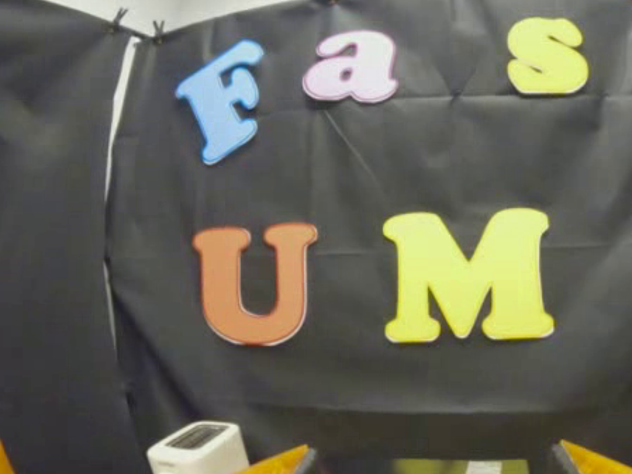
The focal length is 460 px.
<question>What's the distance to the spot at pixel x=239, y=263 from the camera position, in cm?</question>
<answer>104.6 cm</answer>
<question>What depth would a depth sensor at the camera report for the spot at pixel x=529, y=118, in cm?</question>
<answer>90.0 cm</answer>
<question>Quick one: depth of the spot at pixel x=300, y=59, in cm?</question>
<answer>109.4 cm</answer>
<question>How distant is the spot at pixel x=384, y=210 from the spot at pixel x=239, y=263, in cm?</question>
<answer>36.2 cm</answer>
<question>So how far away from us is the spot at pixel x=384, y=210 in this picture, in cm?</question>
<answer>98.2 cm</answer>
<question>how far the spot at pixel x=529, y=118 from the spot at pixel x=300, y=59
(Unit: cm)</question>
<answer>59.7 cm</answer>
